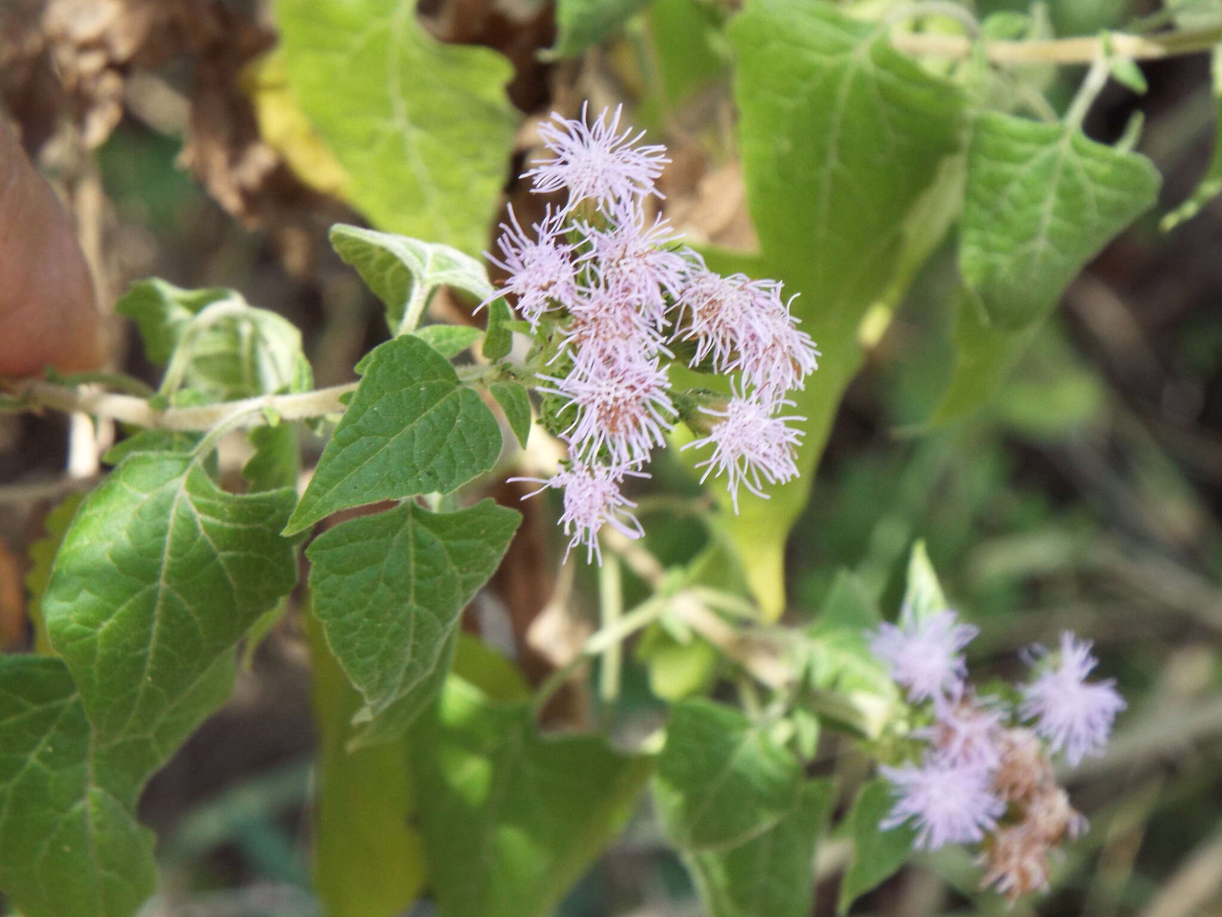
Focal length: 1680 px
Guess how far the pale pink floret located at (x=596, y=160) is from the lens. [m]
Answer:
Along the camera's viewing axis, the pale pink floret located at (x=596, y=160) is 0.118 m out.
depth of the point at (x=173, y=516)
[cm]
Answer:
The point at (x=173, y=516) is at a depth of 12.5 cm.
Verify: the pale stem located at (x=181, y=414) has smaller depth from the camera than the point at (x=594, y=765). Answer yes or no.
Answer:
yes
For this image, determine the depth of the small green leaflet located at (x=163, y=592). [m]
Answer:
The distance between the lens and the small green leaflet located at (x=163, y=592) is 0.125 m.
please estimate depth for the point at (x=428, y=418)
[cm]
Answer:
The range from the camera to the point at (x=428, y=418) is 11.5 cm.
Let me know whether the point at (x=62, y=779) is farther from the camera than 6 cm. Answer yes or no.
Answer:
yes
